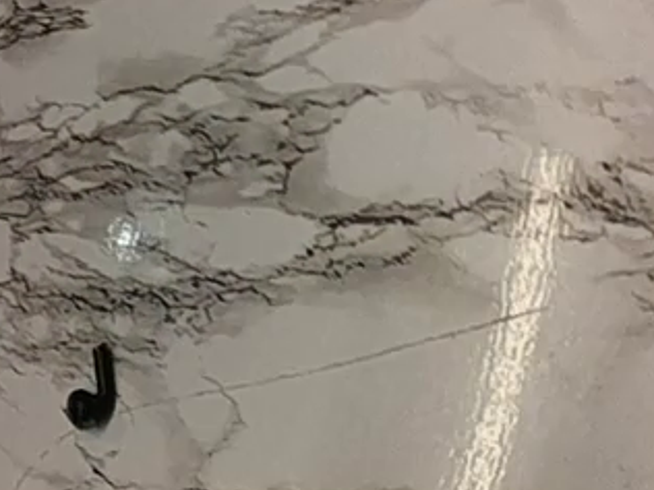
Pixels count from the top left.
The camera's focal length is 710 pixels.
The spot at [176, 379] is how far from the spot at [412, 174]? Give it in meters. 0.111 metres
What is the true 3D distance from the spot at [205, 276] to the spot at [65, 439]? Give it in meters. 0.086 metres
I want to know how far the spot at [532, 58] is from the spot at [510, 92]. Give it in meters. 0.016 metres
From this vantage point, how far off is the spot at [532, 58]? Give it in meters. 0.246 metres
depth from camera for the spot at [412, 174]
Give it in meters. 0.248 metres
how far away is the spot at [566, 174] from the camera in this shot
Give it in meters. 0.232 metres
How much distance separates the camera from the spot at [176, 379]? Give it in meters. 0.252 metres
